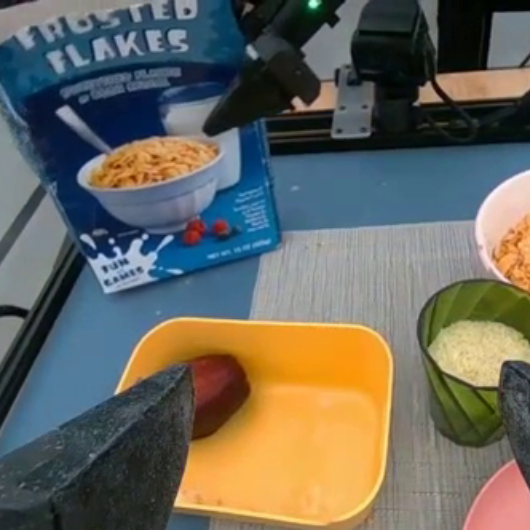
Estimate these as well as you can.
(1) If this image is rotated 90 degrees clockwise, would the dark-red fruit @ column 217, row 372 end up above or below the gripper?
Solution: Above.
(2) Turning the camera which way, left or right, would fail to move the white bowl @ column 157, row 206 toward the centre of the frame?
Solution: Right.
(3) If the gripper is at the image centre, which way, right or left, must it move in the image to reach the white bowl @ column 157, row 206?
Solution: Left.
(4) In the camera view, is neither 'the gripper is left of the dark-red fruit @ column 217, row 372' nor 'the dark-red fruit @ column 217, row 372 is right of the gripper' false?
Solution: No.
